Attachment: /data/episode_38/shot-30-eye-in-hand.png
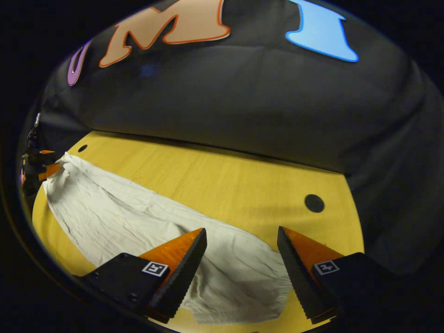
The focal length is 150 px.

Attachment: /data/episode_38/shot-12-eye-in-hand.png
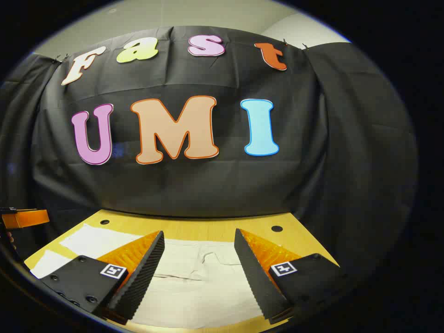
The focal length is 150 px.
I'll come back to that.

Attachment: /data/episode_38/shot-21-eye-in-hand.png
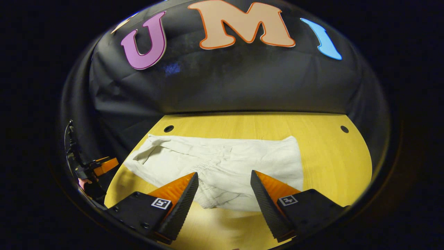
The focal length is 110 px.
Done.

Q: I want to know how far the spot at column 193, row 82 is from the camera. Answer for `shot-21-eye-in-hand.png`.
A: About 0.418 m from the camera.
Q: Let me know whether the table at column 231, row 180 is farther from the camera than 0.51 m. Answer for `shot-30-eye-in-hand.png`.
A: no
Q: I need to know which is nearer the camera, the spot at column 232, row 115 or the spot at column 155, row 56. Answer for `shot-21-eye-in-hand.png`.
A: It's the spot at column 155, row 56.
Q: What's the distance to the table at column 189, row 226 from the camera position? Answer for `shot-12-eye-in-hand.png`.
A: About 0.563 m.
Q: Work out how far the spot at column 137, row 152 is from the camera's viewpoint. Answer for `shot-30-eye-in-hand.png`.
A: Looks like 0.388 m.
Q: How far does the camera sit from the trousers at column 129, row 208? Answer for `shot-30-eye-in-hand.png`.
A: 0.235 m from the camera.
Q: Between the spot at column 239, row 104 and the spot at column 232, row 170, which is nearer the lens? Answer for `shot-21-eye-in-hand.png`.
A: It's the spot at column 232, row 170.
